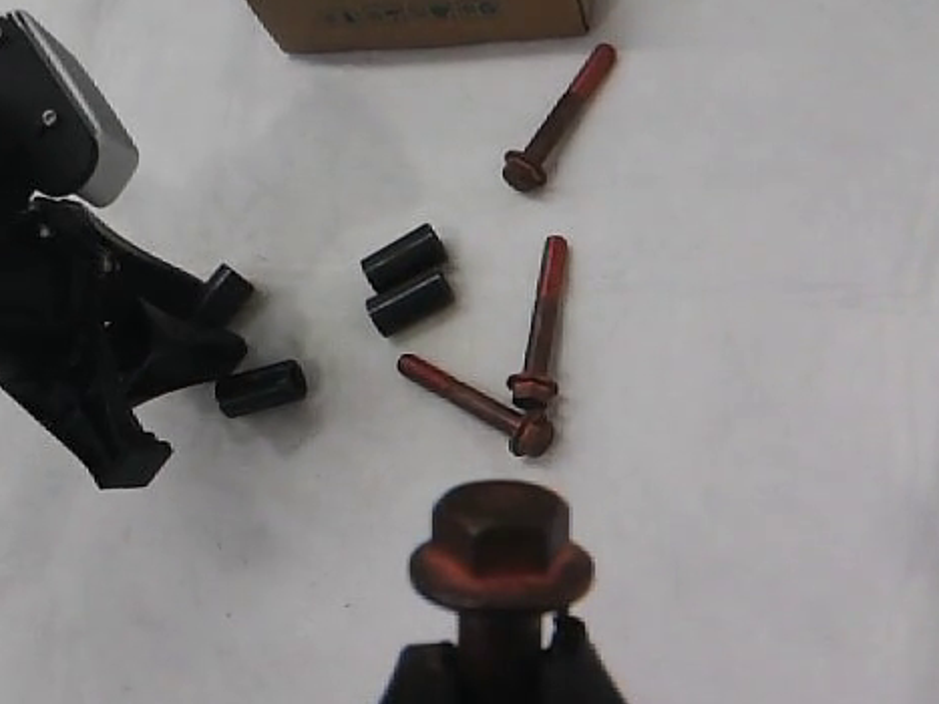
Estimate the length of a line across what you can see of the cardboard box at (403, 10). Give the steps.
Actual span ≈ 15.3 cm
Endpoints: (254, 10), (590, 10)
Apparent span = 590 - 254 = 336 px
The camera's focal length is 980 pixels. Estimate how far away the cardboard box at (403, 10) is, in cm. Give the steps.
Depth = focal length · actual span / apparent span = 980 · 15.3 / 336 = 44.6 cm
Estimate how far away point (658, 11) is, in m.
0.449
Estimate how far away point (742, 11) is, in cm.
43.8
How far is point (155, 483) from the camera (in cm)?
43.2
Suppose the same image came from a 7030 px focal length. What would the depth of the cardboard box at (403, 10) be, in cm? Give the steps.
Depth = focal length · actual span / apparent span = 7030 · 15.3 / 336 = 320.1 cm
